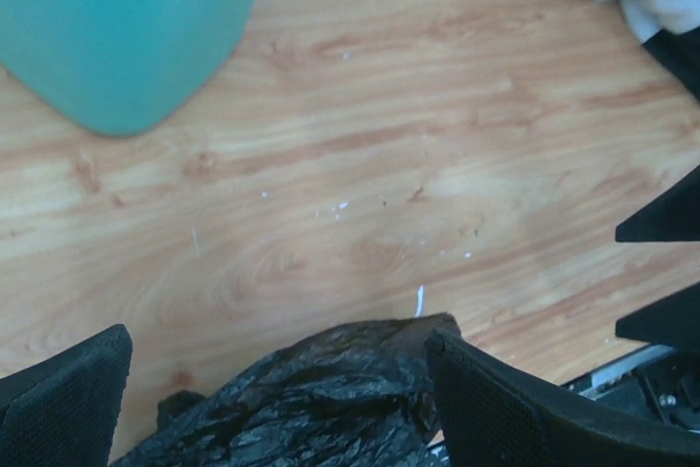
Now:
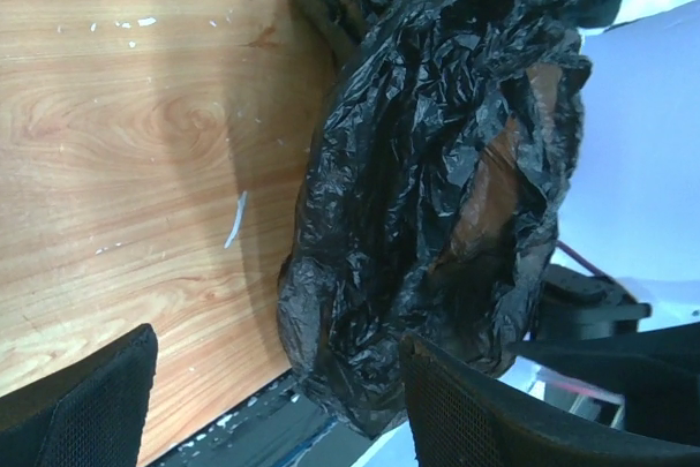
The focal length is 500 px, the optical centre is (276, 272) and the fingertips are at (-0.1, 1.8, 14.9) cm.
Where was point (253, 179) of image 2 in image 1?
[426, 278]
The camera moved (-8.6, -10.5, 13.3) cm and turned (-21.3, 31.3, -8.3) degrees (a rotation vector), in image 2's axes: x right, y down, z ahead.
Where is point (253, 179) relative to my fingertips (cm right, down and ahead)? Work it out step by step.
Match in image 1: (426, 278)
Lens distortion: small
Without the rotation = (426, 278) rotated by (21.3, -31.3, 8.3) degrees = (156, 83)
Parallax in x = 156 − 253 = -97 px
Pixels from centre = 156 − 276 = -120 px
Depth = (focal length × move right − pixels from centre × move ahead) ÷ parallax = (500 × (-8.6) − (-120) × 13.3) ÷ (-97) = (-4300 − (-1596)) ÷ (-97) = -2704 ÷ (-97) = 27.9 cm
Right of the camera = (x − centre x) × depth ÷ focal length = (253 − 276) × 27.9 ÷ 500 = -1.3 cm
Down from the camera = (y − centre y) × depth ÷ focal length = (179 − 272) × 27.9 ÷ 500 = -5.2 cm
From the fingertips = (right, down, depth) − fingertips = (-1.3, -5.2, 27.9) − (-0.1, 1.8, 14.9) = (-1.2, -7.0, 13.0) cm
Between the fingers? no
